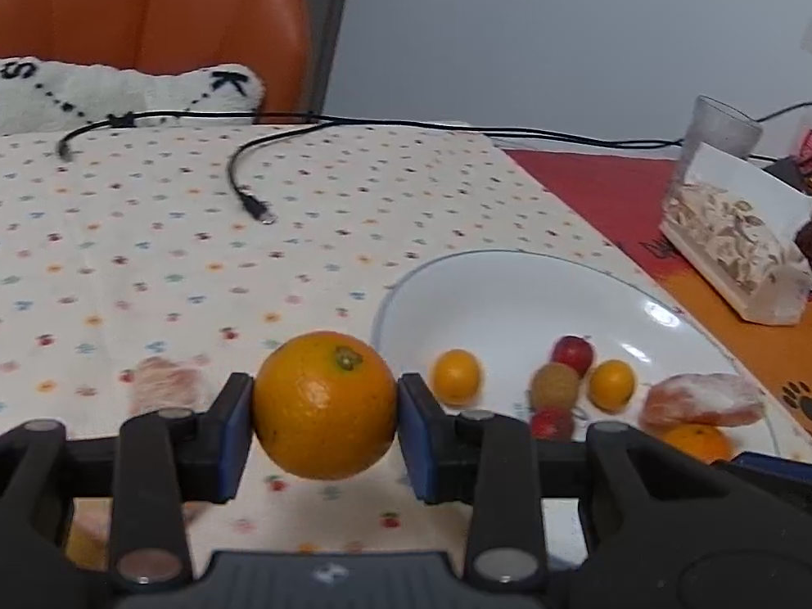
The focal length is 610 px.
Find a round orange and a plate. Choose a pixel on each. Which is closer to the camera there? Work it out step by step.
Round orange: at (324, 392), depth ≈ 13.3 cm
Plate: at (492, 304), depth ≈ 31.5 cm
Compare the depths: 13.3 < 31.5
Closer to the camera: round orange
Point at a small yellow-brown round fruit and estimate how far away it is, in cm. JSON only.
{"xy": [556, 385], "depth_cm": 26.0}
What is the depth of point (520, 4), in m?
1.146
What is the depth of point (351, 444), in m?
0.132
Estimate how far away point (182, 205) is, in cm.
38.1
